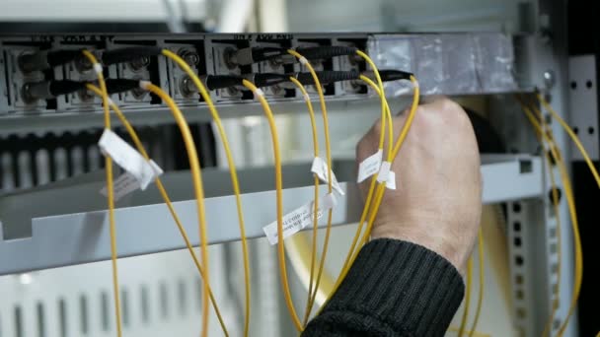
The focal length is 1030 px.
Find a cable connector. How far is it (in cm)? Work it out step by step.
Location: (327, 77)
Edge pixels: (292, 75), (359, 75)
Size in the image = 359 - 292 = 67 px
Physical size ~ 4.8 cm
Distance = focal length * physical size / size in the image = 1030 * 4.8 / 67 = 73.8 cm
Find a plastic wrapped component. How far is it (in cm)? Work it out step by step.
Location: (447, 62)
Edge pixels: (370, 54), (512, 66)
Size in the image = sqrt((512 - 370)**2 + (66 - 54)**2) = 143 px
Physical size ~ 11.6 cm
Distance = focal length * physical size / size in the image = 1030 * 11.6 / 143 = 83.6 cm
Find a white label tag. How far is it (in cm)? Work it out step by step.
Location: (298, 219)
Edge pixels: (266, 236), (335, 198)
Size in the image = sqrt((335 - 266)**2 + (236 - 198)**2) = 79 px
Physical size ~ 5.4 cm
Distance = focal length * physical size / size in the image = 1030 * 5.4 / 79 = 70.4 cm
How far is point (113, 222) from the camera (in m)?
0.665
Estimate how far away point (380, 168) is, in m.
0.726
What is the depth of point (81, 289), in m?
1.089
